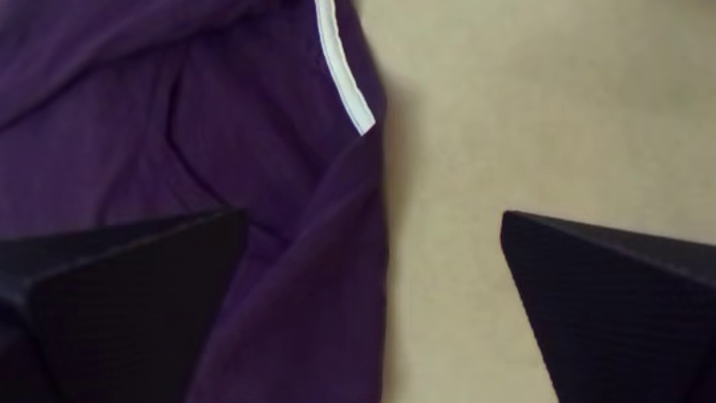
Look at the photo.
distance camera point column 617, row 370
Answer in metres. 0.066 m
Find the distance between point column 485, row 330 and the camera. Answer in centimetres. 19.0 cm
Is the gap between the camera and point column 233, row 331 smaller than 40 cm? yes
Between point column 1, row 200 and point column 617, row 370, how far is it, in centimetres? 37.0 cm
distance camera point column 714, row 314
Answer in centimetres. 4.4 cm
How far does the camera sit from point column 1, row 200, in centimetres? 26.8 cm
